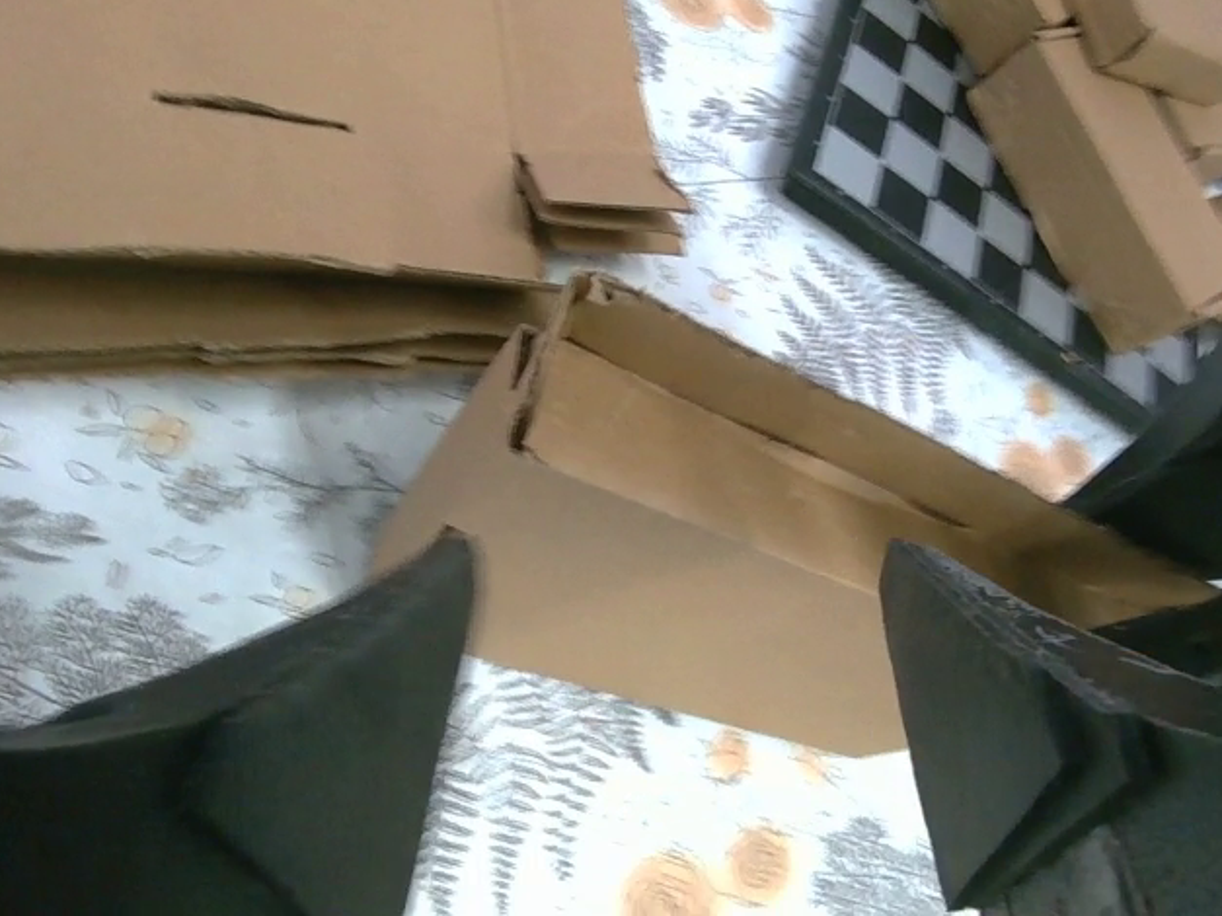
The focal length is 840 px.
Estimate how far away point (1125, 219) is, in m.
0.457
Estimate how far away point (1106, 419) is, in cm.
50.2
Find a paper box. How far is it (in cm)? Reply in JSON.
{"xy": [1143, 248], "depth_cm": 45.6}
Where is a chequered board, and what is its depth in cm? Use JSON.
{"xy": [895, 176], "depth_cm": 44.3}
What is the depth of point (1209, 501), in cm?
19.8
